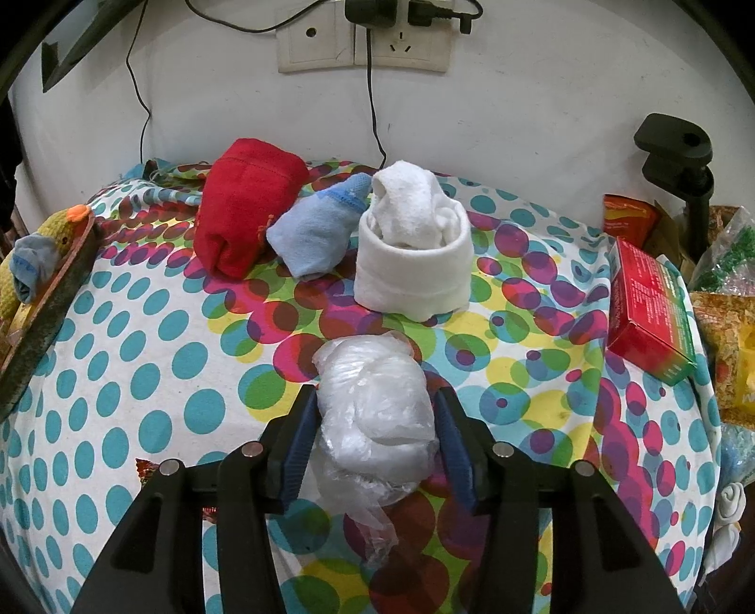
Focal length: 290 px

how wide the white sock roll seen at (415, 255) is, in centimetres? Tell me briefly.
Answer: roughly 5.3 centimeters
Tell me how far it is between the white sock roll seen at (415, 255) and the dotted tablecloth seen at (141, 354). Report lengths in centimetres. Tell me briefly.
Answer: Somewhere around 16.9 centimeters.
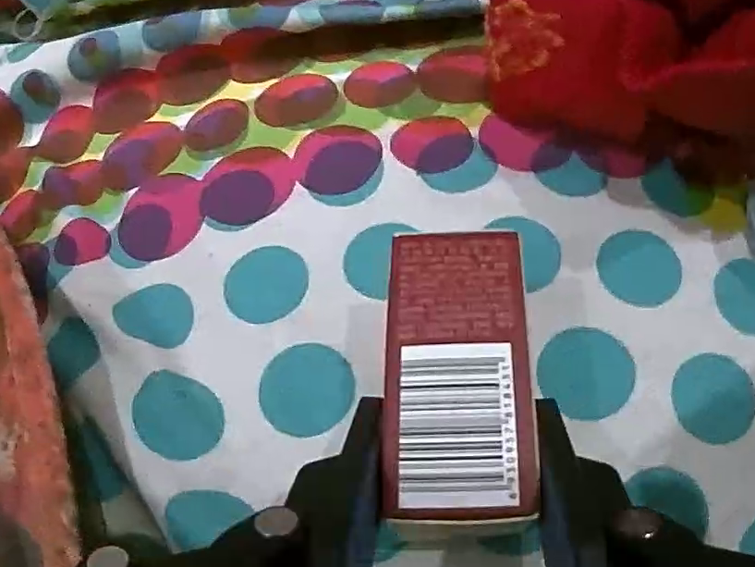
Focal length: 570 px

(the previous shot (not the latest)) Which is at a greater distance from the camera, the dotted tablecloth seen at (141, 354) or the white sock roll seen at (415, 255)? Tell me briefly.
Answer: The dotted tablecloth, I'd say.
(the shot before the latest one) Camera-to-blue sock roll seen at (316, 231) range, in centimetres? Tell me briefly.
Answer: 14.5 centimeters or so.
